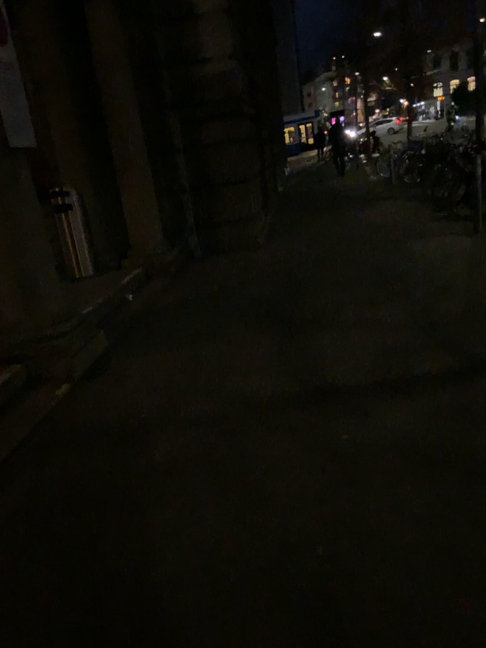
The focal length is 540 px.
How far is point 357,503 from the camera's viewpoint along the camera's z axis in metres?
2.16

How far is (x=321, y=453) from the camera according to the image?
2535mm

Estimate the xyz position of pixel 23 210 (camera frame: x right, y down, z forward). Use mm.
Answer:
(-1442, -703, 3529)

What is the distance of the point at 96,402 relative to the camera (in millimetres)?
3340

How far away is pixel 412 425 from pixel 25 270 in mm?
2642

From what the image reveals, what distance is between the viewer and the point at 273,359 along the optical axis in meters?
3.64

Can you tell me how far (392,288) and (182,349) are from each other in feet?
6.63

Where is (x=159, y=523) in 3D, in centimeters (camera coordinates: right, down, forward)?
(-34, 84, 218)

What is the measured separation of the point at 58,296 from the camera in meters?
3.85

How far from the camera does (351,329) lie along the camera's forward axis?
13.1 feet

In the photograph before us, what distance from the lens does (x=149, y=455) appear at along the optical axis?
106 inches

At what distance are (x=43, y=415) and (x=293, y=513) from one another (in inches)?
70.4

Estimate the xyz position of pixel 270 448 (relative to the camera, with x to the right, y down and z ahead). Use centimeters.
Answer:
(14, 64, 262)

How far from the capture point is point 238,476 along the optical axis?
7.99 ft

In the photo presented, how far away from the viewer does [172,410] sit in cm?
312

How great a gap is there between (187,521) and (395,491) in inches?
33.8

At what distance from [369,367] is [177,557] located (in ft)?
5.93
